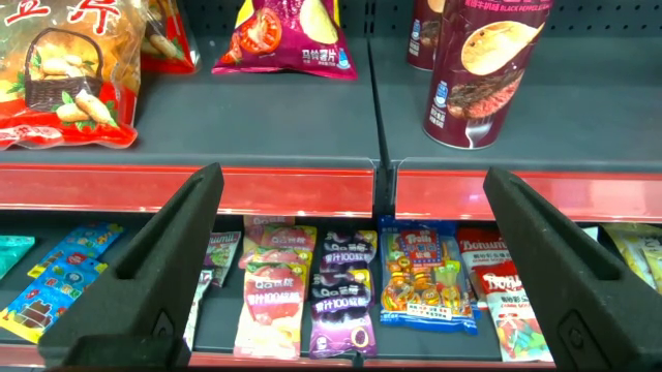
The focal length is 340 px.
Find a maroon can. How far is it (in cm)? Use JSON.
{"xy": [490, 27], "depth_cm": 22.3}
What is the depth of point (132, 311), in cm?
6.8
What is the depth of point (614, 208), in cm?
26.0
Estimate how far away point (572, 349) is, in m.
0.078
